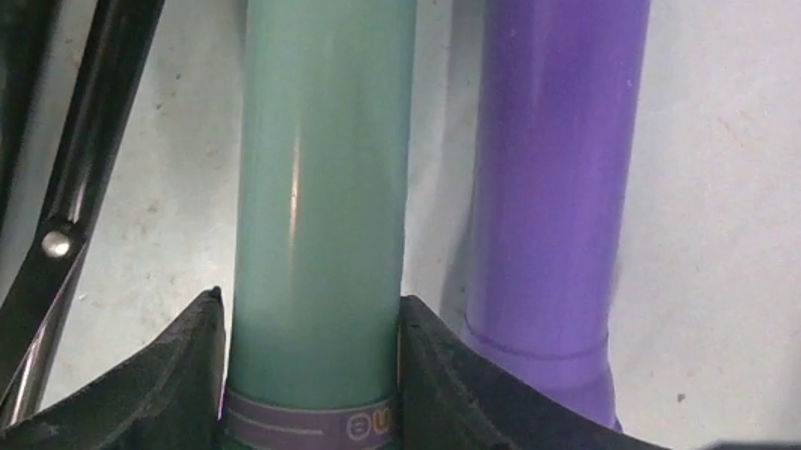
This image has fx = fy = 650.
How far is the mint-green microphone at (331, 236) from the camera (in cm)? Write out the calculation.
Real span ≈ 3.2 cm
Endpoints: (237, 235), (403, 237)
Apparent span = √((403 - 237)² + (237 - 235)²) = 166 px
Depth = focal length × real span / apparent span = 650 × 3.2 / 166 = 12.5 cm
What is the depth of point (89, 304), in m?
0.20
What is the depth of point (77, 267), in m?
0.17
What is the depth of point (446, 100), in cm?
16.9
